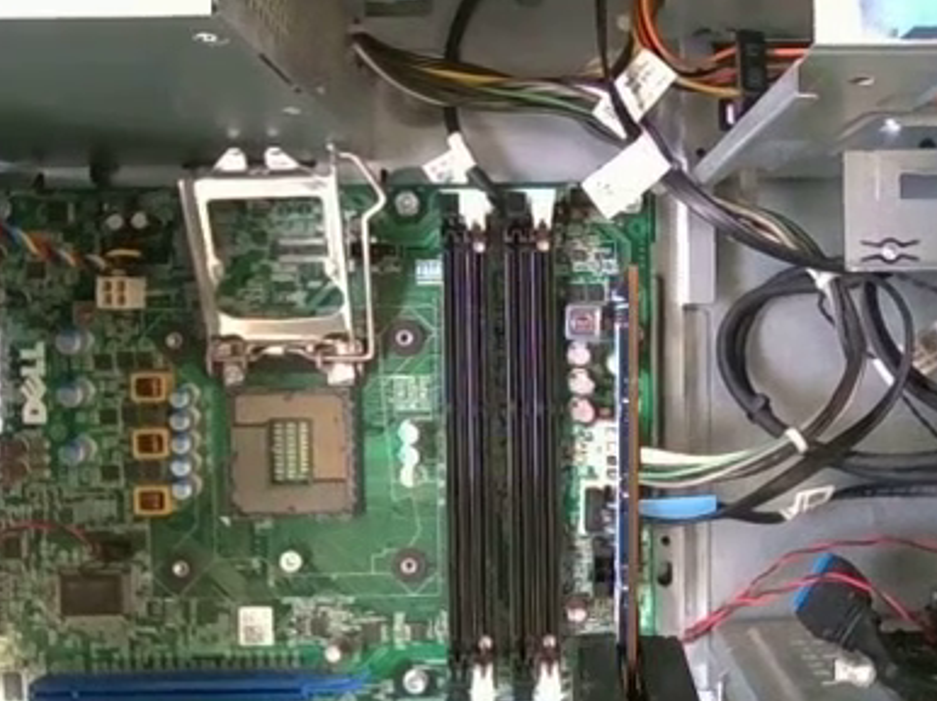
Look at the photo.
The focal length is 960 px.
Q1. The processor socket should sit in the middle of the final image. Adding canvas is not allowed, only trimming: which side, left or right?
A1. right

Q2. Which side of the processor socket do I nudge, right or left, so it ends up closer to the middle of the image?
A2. left

